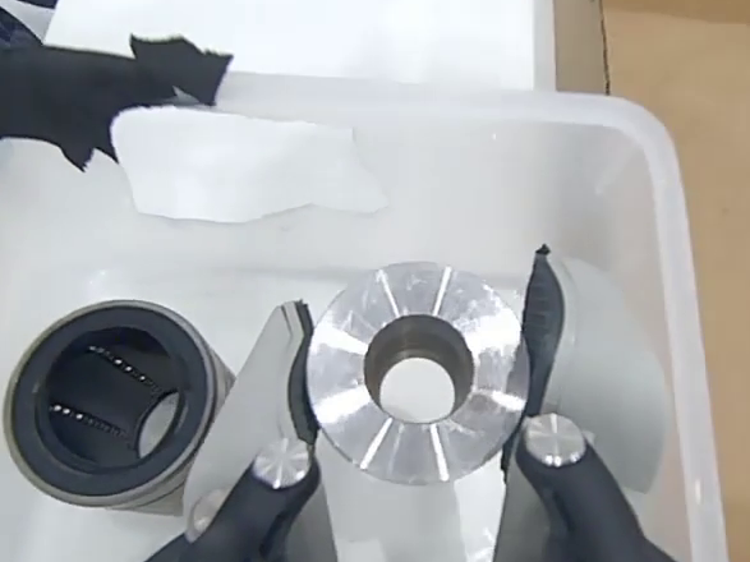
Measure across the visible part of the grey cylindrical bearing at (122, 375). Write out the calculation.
True size ≈ 5.1 cm
Opposite edges: (62, 500), (157, 305)
Size in pixels = √((157 - 62)² + (500 - 305)²) = 217 px
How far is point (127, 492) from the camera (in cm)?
14.2
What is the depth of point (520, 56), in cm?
28.7
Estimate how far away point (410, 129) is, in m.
0.16
